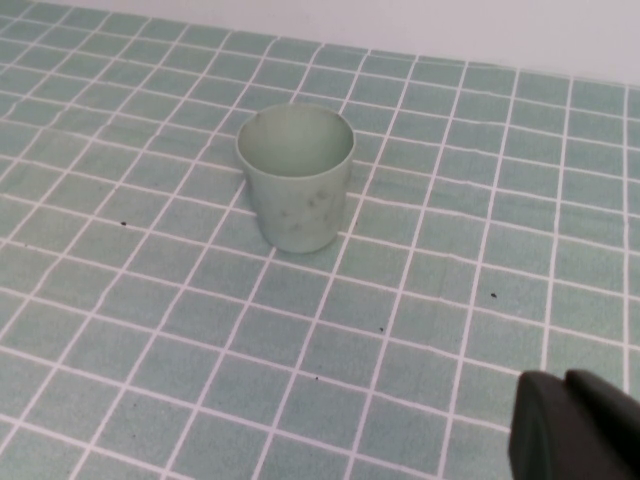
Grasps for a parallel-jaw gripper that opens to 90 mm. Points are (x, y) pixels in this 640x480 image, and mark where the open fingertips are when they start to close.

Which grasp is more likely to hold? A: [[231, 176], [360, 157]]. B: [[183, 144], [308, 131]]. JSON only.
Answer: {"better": "A", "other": "finger_hits_object"}

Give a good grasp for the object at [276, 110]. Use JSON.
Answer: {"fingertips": [[231, 175], [363, 168]]}

